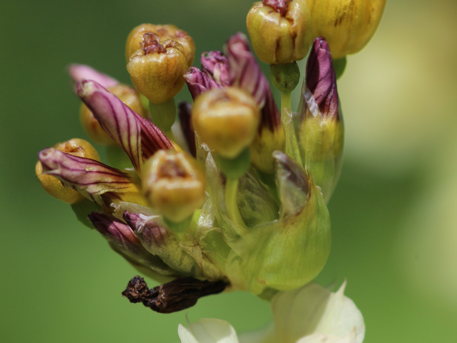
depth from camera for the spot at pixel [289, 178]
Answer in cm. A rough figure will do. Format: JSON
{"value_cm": 7}

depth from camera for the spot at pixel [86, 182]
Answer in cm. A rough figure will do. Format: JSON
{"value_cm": 8}

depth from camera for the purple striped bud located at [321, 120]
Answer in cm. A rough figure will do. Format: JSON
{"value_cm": 8}

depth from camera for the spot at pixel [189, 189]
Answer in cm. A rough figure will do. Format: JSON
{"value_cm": 7}

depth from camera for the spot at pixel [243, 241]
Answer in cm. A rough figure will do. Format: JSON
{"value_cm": 8}

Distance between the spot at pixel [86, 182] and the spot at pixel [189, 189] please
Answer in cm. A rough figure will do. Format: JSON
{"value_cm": 1}

